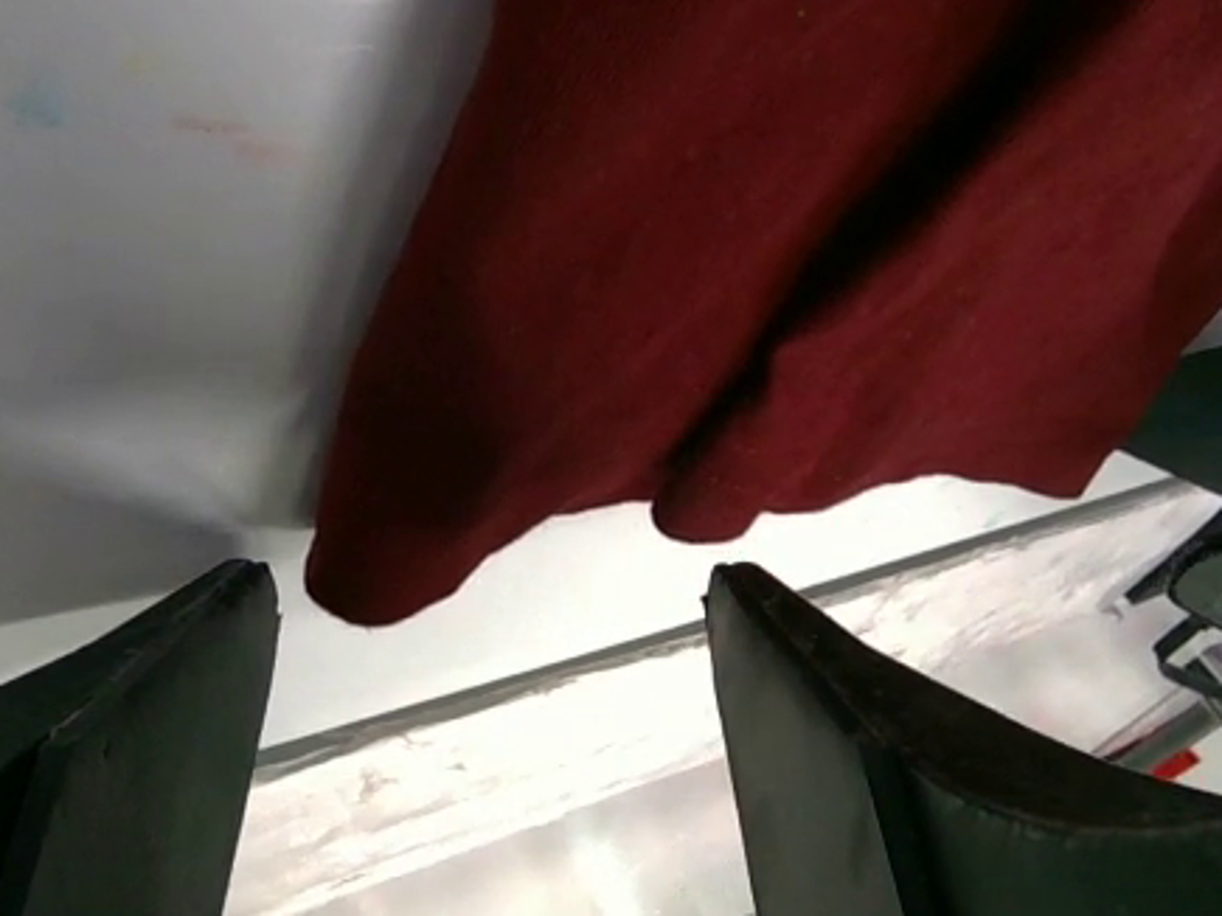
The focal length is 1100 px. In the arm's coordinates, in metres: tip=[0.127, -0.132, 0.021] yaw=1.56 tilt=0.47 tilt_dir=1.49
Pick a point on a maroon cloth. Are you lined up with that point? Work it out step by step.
Maroon cloth: at (903, 94)
Spot straight below the gripper: (478, 552)
Offset right in the picture: about 0.063 m
Offset up in the picture: about 0.049 m
Picture right, in the arm's axes = (cos(yaw), sin(yaw)) = (cos(1.56), sin(1.56)) = (0.011, 1.000)
Picture up, in the arm's axes = (-sin(yaw), cos(yaw)) = (-1.000, 0.011)
Move = offset right * picture right + offset up * picture up = 0.063 * (0.011, 1.000) + 0.049 * (-1.000, 0.011) = (-0.048, 0.064) m
New position = tip + move = (0.127, -0.132) + (-0.048, 0.064) = (0.079, -0.068) m
Length of the move = sqrt((-0.048)^2 + 0.064^2) = 0.080 m
Lined up (within 0.02 m)? 0.080 >= 0.02, so no
